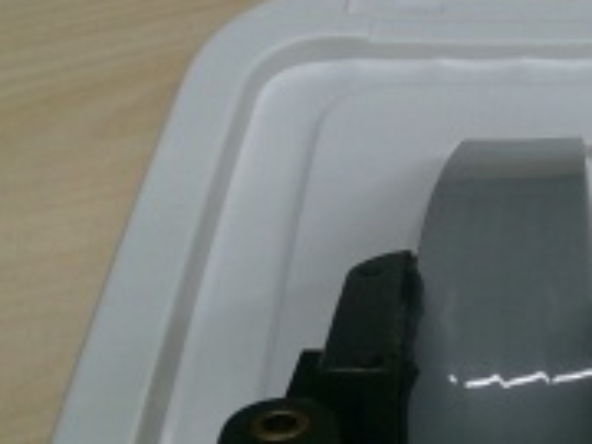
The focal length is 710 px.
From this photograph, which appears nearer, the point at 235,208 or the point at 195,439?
the point at 195,439

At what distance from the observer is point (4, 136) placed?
0.712 ft

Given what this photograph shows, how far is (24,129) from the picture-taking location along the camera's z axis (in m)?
0.217

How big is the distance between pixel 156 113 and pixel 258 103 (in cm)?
2.9

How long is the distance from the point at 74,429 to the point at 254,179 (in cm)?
7.5

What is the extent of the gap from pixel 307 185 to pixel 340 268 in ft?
0.084

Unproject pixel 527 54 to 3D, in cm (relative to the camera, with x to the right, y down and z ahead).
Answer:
(6.6, -4.8, 19.7)

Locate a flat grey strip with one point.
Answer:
(511, 379)

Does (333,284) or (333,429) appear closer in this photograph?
(333,429)

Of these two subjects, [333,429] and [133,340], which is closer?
[333,429]

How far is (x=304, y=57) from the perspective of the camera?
20.7cm

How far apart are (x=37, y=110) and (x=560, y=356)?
0.178 meters

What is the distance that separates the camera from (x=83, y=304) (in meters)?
0.189

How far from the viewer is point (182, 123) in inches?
7.91

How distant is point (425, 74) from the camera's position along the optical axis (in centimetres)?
20.2

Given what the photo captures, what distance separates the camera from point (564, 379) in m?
0.080

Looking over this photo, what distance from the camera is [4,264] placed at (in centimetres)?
19.8

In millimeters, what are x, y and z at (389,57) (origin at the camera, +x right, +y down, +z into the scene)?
(27, -46, 205)
